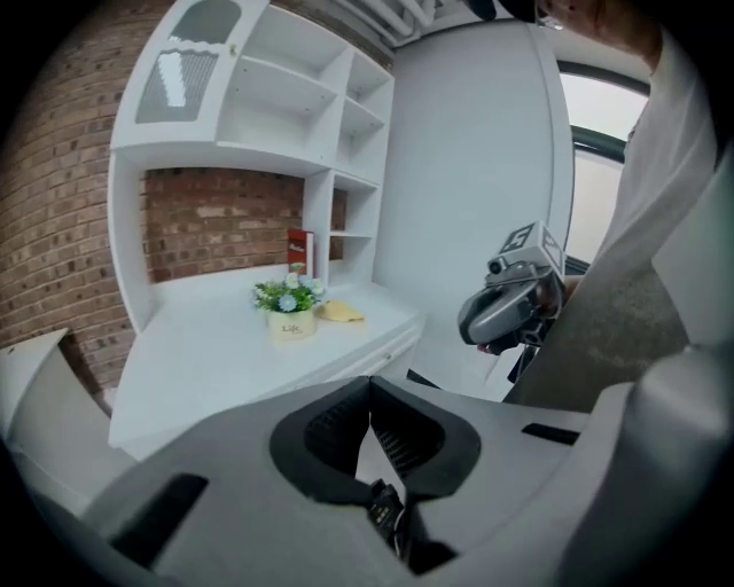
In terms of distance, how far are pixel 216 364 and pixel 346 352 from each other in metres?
0.30

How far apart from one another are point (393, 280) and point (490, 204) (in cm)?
71.8

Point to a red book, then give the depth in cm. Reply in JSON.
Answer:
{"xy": [299, 255], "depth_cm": 70.0}

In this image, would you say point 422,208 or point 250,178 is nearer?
point 250,178

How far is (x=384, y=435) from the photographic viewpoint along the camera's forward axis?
8.7 cm

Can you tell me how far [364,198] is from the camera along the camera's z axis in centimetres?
84.6

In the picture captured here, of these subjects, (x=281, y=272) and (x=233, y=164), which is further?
(x=281, y=272)

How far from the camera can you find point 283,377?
307 millimetres

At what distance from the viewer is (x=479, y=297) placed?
8.20 inches

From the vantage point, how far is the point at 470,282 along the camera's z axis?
0.85 m

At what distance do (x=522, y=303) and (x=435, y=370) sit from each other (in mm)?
1121

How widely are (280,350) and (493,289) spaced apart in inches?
17.36

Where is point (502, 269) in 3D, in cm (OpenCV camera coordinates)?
(18.1, -3.0, 19.8)

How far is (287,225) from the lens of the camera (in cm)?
81.8

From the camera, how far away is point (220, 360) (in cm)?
30.4

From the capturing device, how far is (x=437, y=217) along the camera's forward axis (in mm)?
882

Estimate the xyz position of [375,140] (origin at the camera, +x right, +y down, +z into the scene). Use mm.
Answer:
(37, -779, 720)

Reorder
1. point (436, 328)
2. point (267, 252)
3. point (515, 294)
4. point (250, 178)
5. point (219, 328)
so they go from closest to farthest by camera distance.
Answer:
point (515, 294) < point (219, 328) < point (250, 178) < point (267, 252) < point (436, 328)
